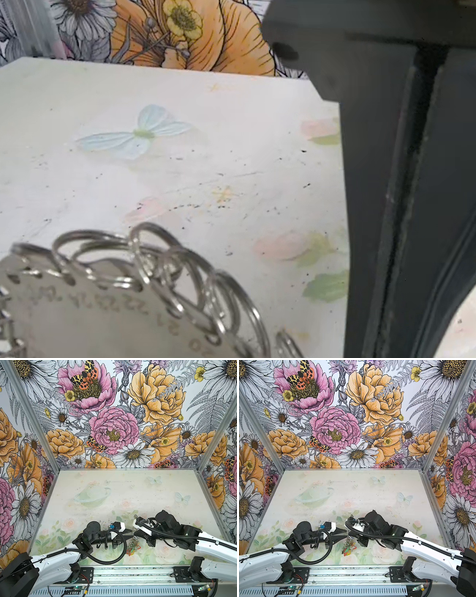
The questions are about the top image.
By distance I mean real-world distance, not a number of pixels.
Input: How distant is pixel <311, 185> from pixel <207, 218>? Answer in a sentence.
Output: It's about 9.6 cm.
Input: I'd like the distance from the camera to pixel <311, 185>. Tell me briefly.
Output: 46.4 cm.
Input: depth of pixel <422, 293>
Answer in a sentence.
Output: The camera is 9.4 cm from pixel <422, 293>.
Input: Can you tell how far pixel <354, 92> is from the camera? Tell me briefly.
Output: Somewhere near 10.8 cm.
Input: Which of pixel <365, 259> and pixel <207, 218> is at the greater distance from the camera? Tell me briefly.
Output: Probably pixel <207, 218>.
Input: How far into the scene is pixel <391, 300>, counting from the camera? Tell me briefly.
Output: 9.9 cm, roughly.
